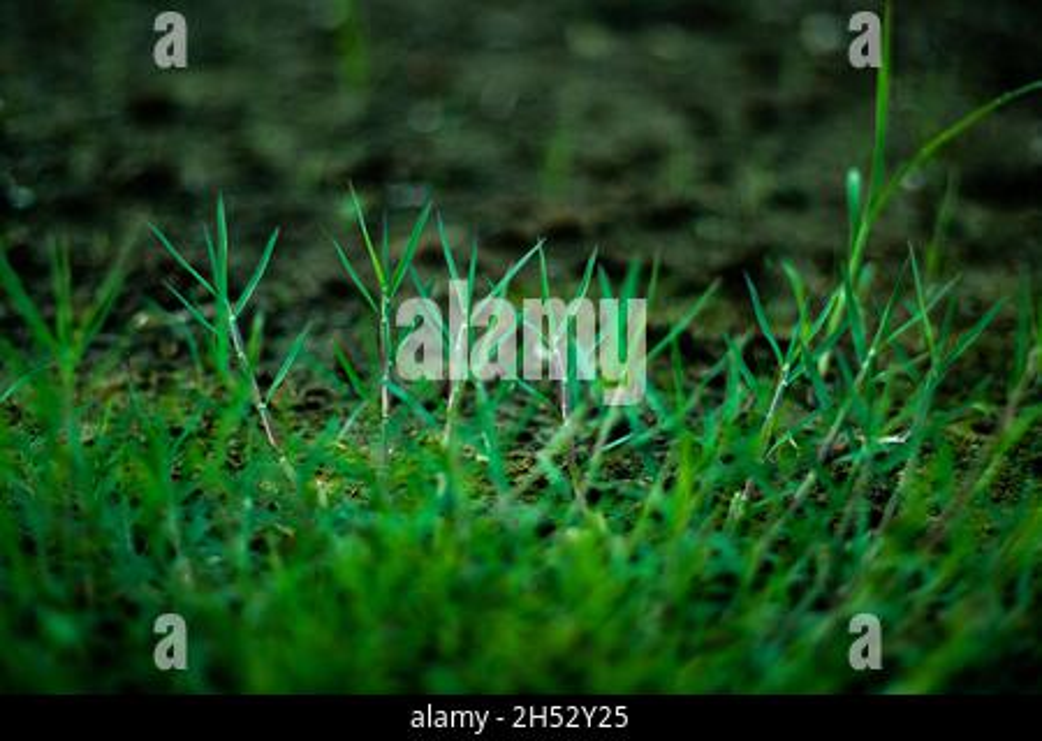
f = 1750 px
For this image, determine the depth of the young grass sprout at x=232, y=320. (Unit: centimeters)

47.4cm

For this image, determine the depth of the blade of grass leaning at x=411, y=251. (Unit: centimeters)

47.6cm

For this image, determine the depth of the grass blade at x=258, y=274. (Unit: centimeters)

47.8cm

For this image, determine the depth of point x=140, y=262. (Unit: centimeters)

60.5cm

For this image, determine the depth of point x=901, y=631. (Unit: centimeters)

43.7cm

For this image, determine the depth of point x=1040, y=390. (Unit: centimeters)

54.5cm

